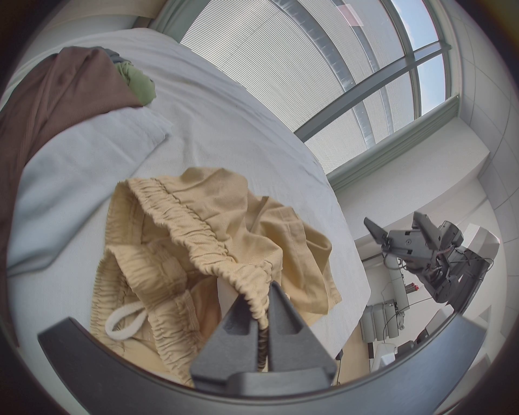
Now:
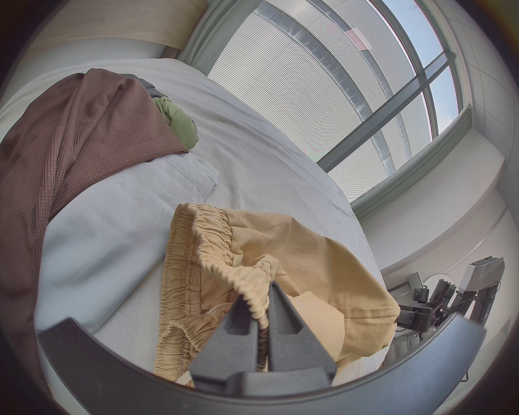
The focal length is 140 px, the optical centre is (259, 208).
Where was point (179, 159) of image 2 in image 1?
[133, 111]
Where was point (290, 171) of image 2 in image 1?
[258, 132]
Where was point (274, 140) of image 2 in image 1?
[244, 104]
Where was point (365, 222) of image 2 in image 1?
[340, 194]
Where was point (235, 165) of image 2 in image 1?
[194, 120]
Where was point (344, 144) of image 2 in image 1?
[322, 114]
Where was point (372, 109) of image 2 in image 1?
[354, 82]
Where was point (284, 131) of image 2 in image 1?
[260, 98]
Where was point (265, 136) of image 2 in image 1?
[234, 99]
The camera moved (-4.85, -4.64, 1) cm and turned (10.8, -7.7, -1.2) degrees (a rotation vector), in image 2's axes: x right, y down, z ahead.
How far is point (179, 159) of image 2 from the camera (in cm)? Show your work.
Match in image 1: (133, 111)
Lens distortion: too large to triangulate
Depth by eye: about 16.5 cm
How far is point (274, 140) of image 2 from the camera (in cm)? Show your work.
Match in image 1: (244, 104)
Lens distortion: too large to triangulate
Depth by eye: about 63.7 cm
